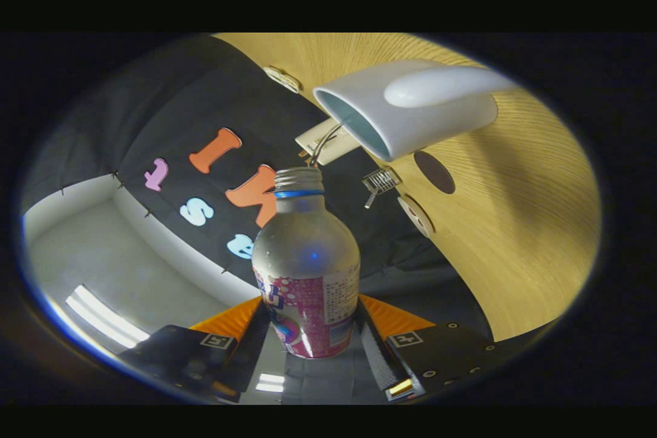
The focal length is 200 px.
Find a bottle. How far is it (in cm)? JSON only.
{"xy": [307, 251], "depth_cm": 9.4}
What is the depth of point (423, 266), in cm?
115.2
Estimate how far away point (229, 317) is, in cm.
10.3
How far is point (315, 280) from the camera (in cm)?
9.4
